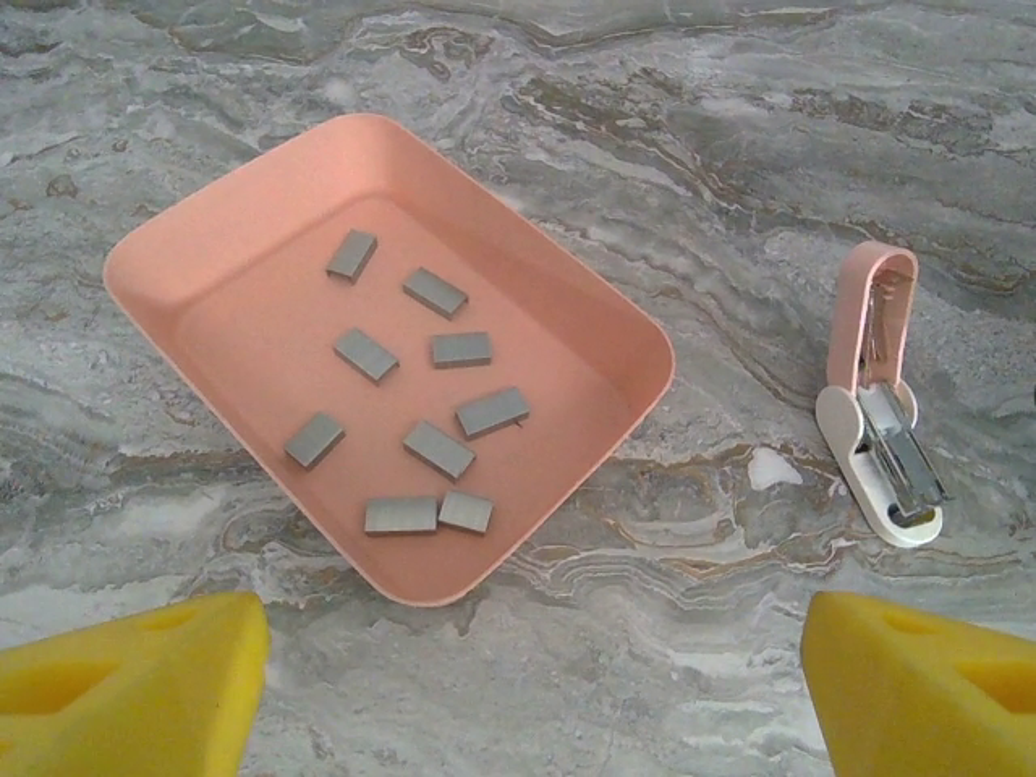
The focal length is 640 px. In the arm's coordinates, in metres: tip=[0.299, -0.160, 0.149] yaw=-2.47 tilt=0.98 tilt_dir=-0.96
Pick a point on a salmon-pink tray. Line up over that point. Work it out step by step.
Salmon-pink tray: pixel (196, 243)
Where the gripper would land: (497, 703)
Error right in the picture ≈ -0.127 m
Error up in the picture ≈ 0.161 m
Picture right, in the arm's axes = (cos(yaw), sin(yaw)) = (cos(-2.47), sin(-2.47)) = (-0.783, -0.622)
Picture up, in the arm's axes = (-sin(yaw), cos(yaw)) = (0.622, -0.783)
Move = error right * picture right + error up * picture up = -0.127 * (-0.783, -0.622) + 0.161 * (0.622, -0.783) = (0.200, -0.047) m
Goal = tip + move = (0.299, -0.160) + (0.200, -0.047) = (0.499, -0.207) m
Length of the move = sqrt(0.200^2 + (-0.047)^2) = 0.205 m
Lined up before the move (within 0.02 m)? 0.205 >= 0.02, so no
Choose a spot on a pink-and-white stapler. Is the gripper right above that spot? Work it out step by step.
Pink-and-white stapler: pixel (883, 421)
Where the gripper would land: (497, 703)
Error right in the picture ≈ 0.145 m
Error up in the picture ≈ 0.097 m
Picture right, in the arm's axes = (cos(yaw), sin(yaw)) = (cos(-2.47), sin(-2.47)) = (-0.783, -0.622)
Picture up, in the arm's axes = (-sin(yaw), cos(yaw)) = (0.622, -0.783)
Move = error right * picture right + error up * picture up = 0.145 * (-0.783, -0.622) + 0.097 * (0.622, -0.783) = (-0.053, -0.166) m
Goal = tip + move = (0.299, -0.160) + (-0.053, -0.166) = (0.246, -0.326) m
Length of the move = sqrt((-0.053)^2 + (-0.166)^2) = 0.174 m
Lined up (within 0.02 m)? 0.174 >= 0.02, so no
